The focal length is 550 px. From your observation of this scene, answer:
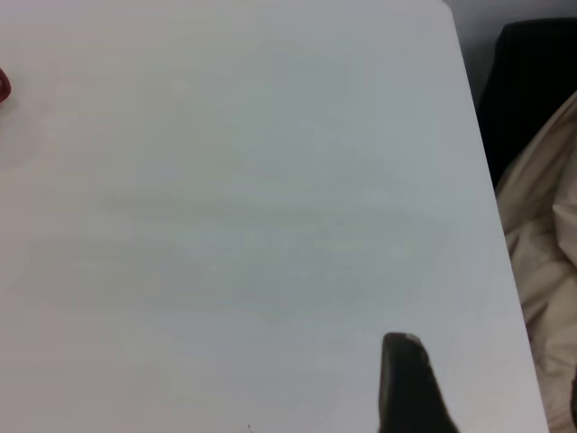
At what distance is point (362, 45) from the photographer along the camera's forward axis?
0.662 m

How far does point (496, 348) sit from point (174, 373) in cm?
28.0

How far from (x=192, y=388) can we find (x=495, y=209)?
0.344 m

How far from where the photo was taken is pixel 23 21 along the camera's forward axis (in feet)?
2.072

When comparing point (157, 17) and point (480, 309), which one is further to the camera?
point (157, 17)

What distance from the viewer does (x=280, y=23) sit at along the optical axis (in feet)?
2.190

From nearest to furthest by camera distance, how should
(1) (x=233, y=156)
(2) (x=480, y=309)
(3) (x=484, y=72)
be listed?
(2) (x=480, y=309)
(1) (x=233, y=156)
(3) (x=484, y=72)

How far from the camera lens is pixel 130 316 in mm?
474

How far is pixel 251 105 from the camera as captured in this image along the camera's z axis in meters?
0.602

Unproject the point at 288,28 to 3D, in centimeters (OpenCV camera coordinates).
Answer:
(0.5, -23.3, 66.5)

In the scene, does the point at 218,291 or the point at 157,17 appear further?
the point at 157,17

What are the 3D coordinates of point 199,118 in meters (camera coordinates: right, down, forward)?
(-0.090, -0.110, 0.586)

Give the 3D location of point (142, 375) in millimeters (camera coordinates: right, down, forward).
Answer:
(-115, 126, 451)

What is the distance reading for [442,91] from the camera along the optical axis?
63.7 centimetres

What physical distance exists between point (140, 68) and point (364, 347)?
386 millimetres

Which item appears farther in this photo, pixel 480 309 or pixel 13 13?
pixel 13 13

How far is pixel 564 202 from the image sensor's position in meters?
0.663

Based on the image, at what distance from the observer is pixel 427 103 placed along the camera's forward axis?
62.6cm

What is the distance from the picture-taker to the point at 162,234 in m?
0.515

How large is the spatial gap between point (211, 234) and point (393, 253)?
0.175 m

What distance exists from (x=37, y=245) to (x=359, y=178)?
315 millimetres

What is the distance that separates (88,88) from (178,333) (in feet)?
0.959

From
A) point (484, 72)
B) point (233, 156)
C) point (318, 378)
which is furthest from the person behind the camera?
point (484, 72)
